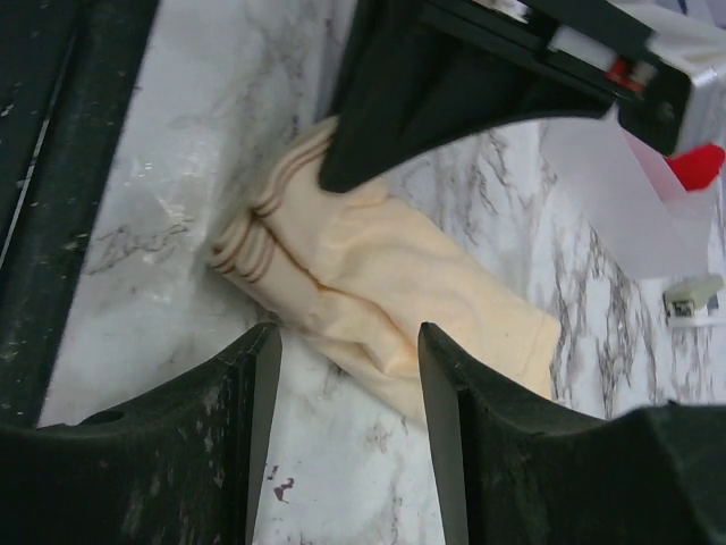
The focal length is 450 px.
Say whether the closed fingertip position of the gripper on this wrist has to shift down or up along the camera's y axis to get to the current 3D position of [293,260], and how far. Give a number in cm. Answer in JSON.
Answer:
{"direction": "up", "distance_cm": 2.5}

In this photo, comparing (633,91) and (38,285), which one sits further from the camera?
(633,91)

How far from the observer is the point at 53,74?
15.6 cm

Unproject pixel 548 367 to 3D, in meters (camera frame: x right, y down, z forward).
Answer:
(0.114, 0.057, 0.278)

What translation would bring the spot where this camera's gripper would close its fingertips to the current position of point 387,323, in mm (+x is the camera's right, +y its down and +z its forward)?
(15, 2, 57)

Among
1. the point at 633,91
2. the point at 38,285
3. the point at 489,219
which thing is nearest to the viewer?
the point at 38,285

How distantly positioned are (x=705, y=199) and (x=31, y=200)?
0.474 metres

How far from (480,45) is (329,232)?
9.0 cm

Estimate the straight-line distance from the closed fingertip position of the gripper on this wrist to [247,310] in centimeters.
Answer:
6.0

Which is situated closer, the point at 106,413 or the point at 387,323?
the point at 106,413

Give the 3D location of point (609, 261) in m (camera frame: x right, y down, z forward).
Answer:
(0.213, -0.012, 0.387)

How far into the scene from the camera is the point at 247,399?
10.6 centimetres

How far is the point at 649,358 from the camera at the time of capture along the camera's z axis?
41.6cm

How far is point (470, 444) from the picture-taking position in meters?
0.073

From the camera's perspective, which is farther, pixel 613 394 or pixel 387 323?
pixel 613 394

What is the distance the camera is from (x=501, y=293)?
261mm

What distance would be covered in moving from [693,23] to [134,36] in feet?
0.770

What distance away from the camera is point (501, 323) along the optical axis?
10.00 inches

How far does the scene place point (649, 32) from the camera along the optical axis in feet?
0.490

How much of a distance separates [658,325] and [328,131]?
16.23 inches

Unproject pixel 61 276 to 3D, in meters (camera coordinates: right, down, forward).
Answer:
(-0.105, 0.000, 0.152)

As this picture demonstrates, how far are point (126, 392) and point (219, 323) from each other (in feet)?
0.136

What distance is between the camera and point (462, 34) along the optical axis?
5.59 inches

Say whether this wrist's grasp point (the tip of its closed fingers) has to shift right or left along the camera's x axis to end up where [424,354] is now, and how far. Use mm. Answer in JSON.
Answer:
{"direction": "right", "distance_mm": 23}

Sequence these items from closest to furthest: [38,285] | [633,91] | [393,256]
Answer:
[38,285], [633,91], [393,256]

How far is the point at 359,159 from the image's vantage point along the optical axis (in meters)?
0.181
